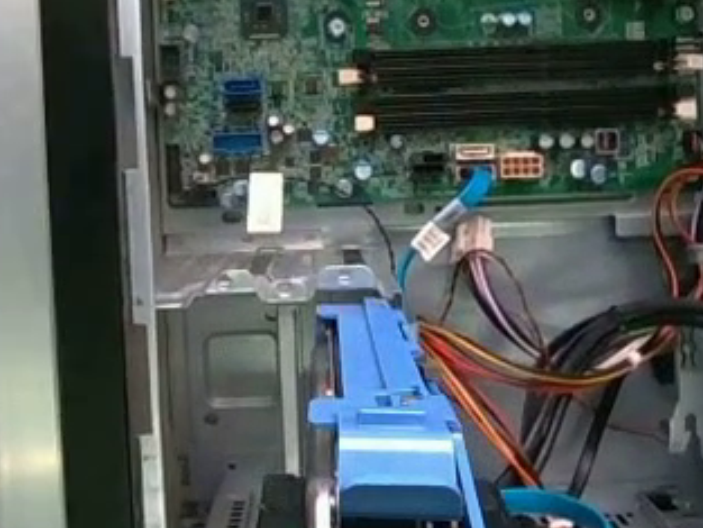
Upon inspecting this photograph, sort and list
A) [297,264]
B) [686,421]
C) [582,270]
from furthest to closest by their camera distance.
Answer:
1. [582,270]
2. [686,421]
3. [297,264]

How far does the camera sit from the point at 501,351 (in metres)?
0.420

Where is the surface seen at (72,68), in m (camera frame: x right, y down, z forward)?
(-0.077, -0.054, 0.239)

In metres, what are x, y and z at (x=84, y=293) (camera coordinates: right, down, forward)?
(-0.075, 0.008, 0.248)

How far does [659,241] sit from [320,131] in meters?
0.158

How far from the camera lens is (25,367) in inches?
16.75

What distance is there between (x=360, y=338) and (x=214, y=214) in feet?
0.721

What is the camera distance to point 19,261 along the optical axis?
41.9 centimetres

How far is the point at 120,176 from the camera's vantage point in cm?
24.6

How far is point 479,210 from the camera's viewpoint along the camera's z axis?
41.6cm

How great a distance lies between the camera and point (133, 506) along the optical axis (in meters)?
0.257

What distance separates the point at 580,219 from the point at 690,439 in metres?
0.106

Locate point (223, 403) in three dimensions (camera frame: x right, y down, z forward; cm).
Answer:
(-6.1, 6.5, 42.8)

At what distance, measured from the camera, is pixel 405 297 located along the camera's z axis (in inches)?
16.42

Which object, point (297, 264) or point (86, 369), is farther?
point (297, 264)

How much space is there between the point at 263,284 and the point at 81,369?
0.058 meters

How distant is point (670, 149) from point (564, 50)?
6.7 cm

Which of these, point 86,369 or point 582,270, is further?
point 582,270

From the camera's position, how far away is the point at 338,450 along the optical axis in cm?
13.3

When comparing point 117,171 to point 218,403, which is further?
point 218,403

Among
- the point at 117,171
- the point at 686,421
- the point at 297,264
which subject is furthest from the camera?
the point at 686,421

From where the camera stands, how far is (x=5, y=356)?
0.424m

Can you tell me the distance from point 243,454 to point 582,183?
20.3 centimetres
